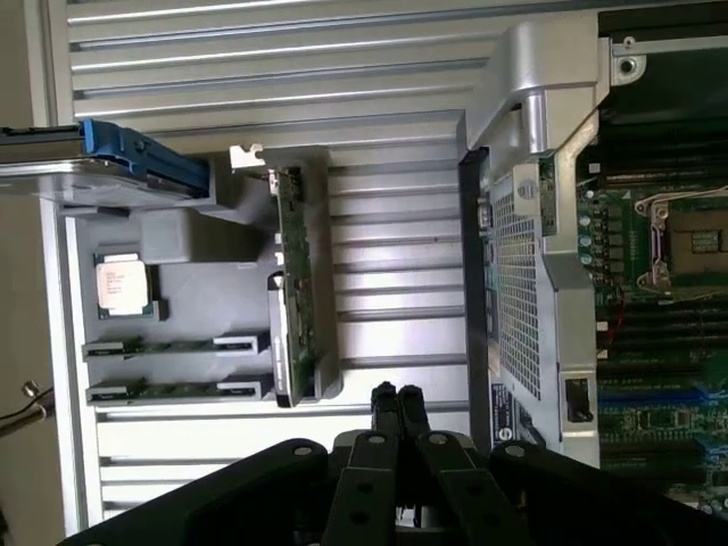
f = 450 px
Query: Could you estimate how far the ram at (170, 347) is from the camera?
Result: Approximately 369mm.
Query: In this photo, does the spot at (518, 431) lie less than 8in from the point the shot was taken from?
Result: No.
